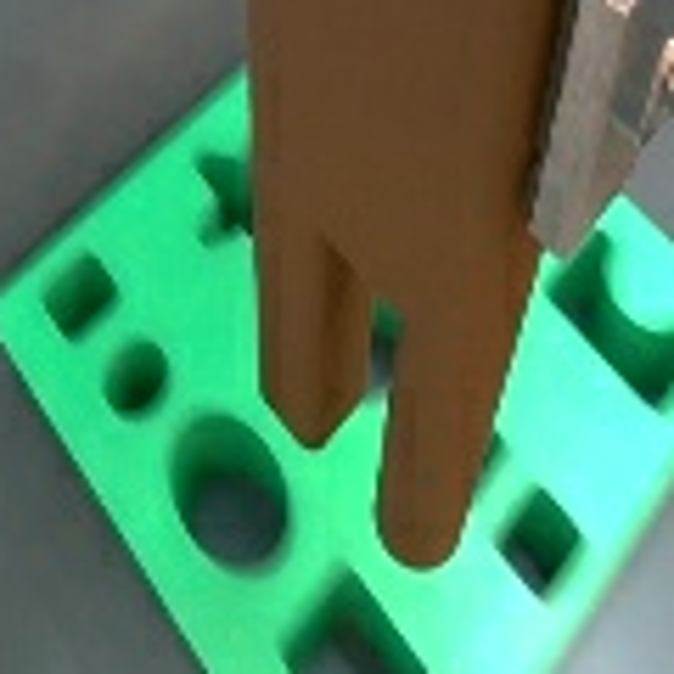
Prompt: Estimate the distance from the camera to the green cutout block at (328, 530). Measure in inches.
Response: 13.6

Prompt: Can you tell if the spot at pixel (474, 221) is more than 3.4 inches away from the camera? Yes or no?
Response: yes

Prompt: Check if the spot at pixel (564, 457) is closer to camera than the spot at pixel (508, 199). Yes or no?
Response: no

